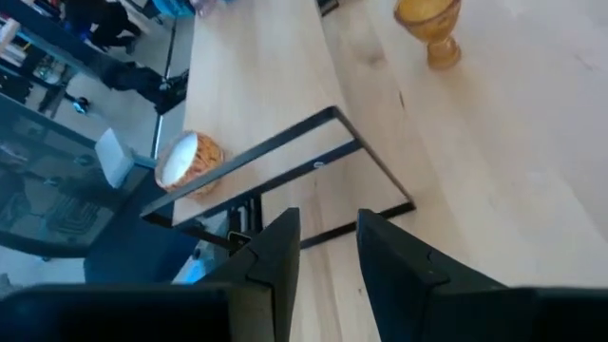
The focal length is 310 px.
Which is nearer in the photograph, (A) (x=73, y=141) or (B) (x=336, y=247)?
(B) (x=336, y=247)

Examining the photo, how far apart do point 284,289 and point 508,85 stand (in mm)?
357

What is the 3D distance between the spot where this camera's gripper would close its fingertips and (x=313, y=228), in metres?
0.281

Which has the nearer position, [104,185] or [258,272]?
[258,272]

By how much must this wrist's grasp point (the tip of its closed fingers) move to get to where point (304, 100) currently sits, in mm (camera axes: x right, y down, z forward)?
(-9, -79, 158)

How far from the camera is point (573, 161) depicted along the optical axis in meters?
0.266

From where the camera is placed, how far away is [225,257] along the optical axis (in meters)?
0.368

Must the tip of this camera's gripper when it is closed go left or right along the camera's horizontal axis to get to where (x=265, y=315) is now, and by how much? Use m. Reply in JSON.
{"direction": "left", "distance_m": 0.017}

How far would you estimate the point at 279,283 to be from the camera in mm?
65

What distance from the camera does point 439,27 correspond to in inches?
12.31

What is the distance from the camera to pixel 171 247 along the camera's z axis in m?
1.047

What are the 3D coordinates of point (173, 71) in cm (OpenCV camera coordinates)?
(-124.5, -94.7, 295.6)

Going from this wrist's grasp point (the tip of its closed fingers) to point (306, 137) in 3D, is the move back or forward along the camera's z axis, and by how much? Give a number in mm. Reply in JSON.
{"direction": "forward", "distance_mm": 138}

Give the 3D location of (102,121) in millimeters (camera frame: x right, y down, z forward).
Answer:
(-2368, -576, 3610)

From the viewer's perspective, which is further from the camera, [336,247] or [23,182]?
[23,182]

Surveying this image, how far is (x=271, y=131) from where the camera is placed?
0.274m

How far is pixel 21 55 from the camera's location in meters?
3.260

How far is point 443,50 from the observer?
0.359 m

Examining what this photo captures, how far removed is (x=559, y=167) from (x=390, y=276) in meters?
0.285

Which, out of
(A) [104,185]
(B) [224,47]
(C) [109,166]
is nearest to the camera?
(B) [224,47]

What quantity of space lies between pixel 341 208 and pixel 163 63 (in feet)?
10.998

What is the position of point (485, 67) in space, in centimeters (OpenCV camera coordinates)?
(20.8, -11.5, 34.6)

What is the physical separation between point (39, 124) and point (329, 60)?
46.88 inches

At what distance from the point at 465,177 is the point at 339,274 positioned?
0.551ft

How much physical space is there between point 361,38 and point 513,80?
23.2 cm

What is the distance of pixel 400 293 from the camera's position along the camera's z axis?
2.75 inches

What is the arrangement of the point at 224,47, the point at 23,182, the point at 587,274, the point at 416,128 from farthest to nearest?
1. the point at 23,182
2. the point at 224,47
3. the point at 416,128
4. the point at 587,274
